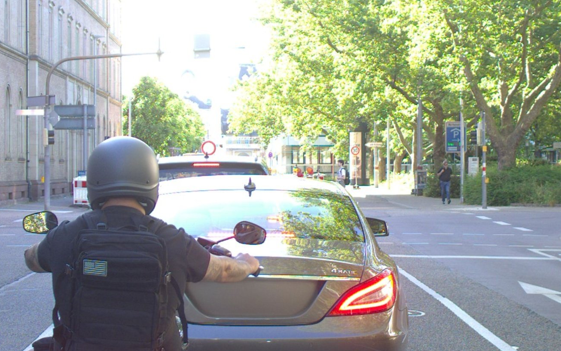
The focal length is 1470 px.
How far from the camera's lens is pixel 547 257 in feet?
82.0

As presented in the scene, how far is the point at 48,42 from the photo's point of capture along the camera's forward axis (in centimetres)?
6063

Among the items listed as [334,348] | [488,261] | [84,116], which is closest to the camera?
[334,348]

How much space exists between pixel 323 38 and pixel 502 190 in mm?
22167

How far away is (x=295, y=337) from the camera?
7.93 metres

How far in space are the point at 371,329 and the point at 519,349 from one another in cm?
471

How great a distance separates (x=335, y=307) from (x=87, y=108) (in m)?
57.5

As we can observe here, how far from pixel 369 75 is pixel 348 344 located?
65077 millimetres

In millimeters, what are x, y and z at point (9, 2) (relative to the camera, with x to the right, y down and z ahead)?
(-9914, -6271, 53734)

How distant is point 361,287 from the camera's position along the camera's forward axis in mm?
7961

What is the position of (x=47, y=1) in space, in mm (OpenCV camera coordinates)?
(-9590, -7147, 60639)

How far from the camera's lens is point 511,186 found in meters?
55.5

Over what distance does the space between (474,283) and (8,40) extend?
1418 inches

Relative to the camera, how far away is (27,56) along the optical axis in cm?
5725

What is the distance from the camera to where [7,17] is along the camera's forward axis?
2118 inches

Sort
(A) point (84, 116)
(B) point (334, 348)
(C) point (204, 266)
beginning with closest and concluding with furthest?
(C) point (204, 266) → (B) point (334, 348) → (A) point (84, 116)

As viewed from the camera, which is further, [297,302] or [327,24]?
[327,24]

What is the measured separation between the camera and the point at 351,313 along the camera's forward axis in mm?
7989

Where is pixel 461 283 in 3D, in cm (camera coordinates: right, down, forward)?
(237, 140, 1929)

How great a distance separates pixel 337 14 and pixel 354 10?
343cm

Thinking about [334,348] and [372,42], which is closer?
[334,348]

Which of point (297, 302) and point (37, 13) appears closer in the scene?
point (297, 302)

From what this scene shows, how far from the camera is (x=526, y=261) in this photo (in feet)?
78.5
